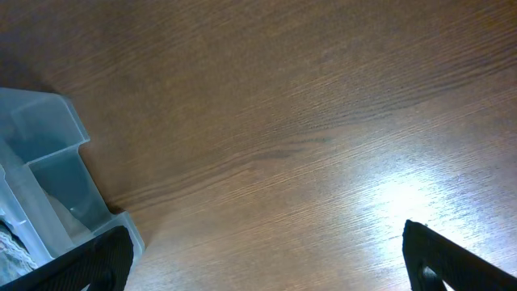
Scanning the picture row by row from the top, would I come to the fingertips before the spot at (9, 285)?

yes

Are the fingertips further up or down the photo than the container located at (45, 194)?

down

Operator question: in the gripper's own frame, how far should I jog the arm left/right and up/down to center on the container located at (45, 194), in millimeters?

197 to the left, 72 down

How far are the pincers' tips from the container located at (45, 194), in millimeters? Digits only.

246

